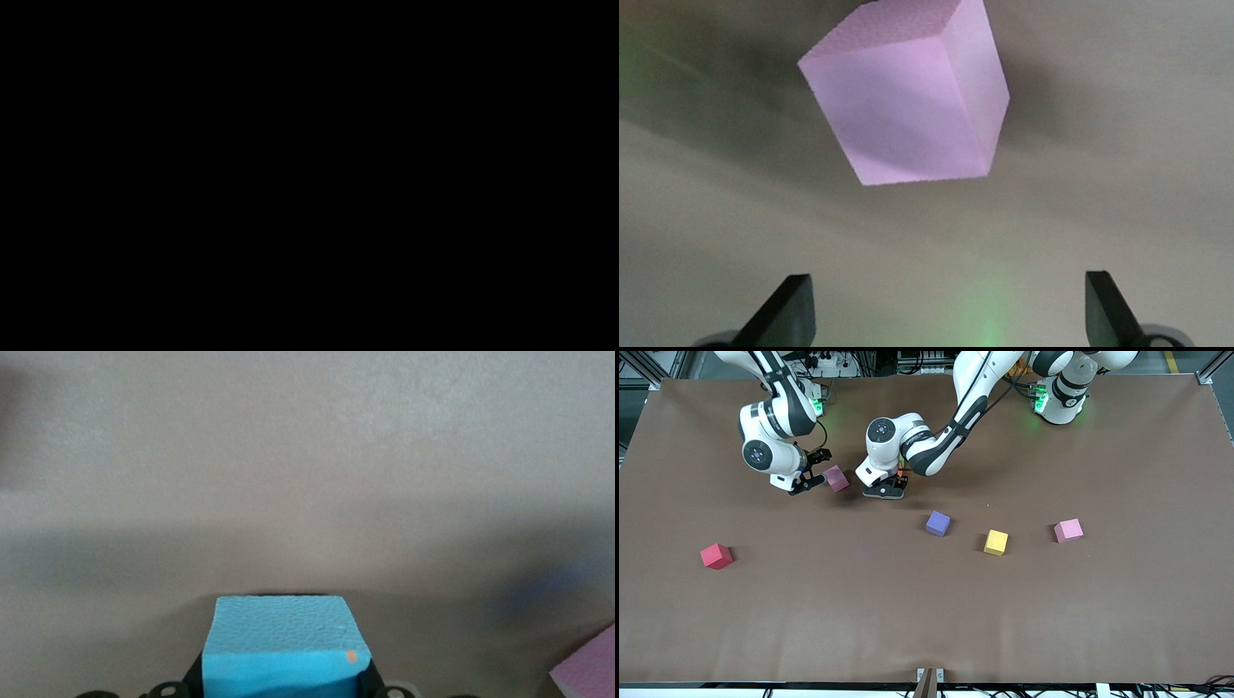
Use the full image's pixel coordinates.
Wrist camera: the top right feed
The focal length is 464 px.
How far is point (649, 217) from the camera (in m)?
0.355
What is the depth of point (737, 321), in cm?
41.8
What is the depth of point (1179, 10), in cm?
19.0
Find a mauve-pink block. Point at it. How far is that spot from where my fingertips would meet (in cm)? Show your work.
Where the fingertips would meet: at (950, 278), depth ≈ 16.4 cm
Mauve-pink block: at (910, 90), depth ≈ 16.7 cm
Ahead = object depth - fingertip depth = 16.7 - 16.4 = 0.3 cm
Right of the fingertips ≈ -1.5 cm
Down from the fingertips ≈ -6.7 cm
Distance = sqrt(ahead^2 + right^2 + down^2) = sqrt(0.3^2 + (-1.5)^2 + (-6.7)^2) = 6.9 cm
